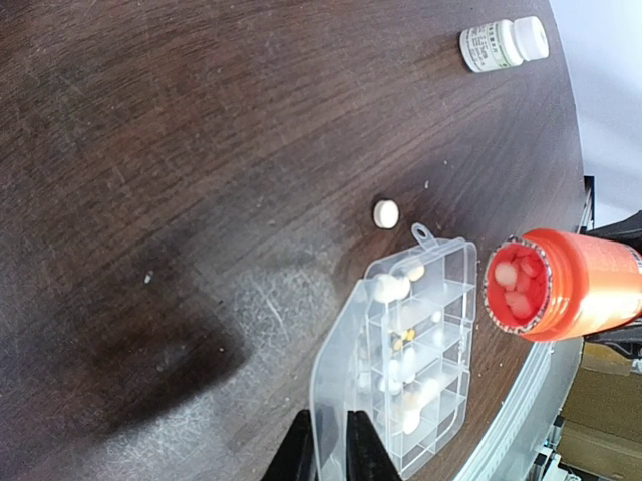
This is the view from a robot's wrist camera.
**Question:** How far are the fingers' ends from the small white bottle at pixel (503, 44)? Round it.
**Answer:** 8 inches

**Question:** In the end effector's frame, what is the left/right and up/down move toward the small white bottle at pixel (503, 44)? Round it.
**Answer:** right: 4 inches; up: 5 inches

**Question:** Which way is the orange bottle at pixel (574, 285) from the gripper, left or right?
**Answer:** right

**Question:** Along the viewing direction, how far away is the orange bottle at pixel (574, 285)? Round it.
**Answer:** 4 inches

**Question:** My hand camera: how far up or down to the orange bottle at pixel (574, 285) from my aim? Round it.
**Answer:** up: 1 inch

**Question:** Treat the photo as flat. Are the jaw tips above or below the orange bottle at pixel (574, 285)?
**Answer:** below

